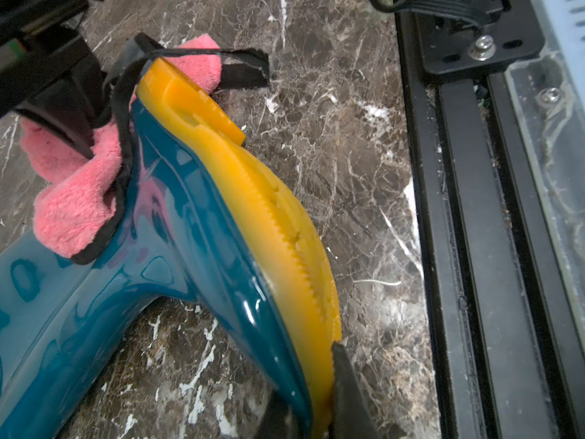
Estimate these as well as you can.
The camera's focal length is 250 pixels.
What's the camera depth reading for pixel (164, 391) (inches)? 6.8 in
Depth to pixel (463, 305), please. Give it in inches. 5.0 in
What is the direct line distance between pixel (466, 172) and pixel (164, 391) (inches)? 9.3 in
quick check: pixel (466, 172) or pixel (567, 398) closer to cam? pixel (567, 398)
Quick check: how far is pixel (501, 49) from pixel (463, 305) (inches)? 6.1 in
